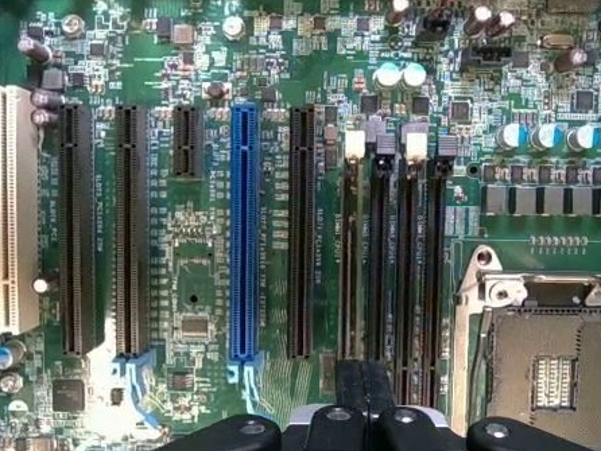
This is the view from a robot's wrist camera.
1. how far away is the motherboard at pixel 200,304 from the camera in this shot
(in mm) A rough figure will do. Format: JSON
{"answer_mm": 200}
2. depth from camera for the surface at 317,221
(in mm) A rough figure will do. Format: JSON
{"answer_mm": 197}
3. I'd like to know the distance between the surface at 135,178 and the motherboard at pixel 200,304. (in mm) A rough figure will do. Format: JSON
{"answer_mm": 52}
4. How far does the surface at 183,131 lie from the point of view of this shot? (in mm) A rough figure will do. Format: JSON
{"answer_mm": 189}
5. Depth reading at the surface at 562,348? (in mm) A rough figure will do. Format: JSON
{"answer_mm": 195}
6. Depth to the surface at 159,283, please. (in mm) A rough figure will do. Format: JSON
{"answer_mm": 200}
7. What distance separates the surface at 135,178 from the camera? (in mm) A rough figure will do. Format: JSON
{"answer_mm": 191}
